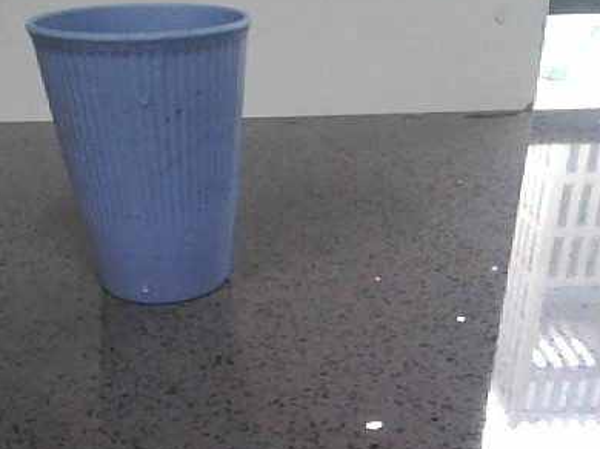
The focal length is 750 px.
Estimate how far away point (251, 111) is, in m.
0.557
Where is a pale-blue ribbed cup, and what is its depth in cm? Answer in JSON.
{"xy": [148, 145], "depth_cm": 26.1}
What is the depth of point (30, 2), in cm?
51.7
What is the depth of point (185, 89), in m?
0.254
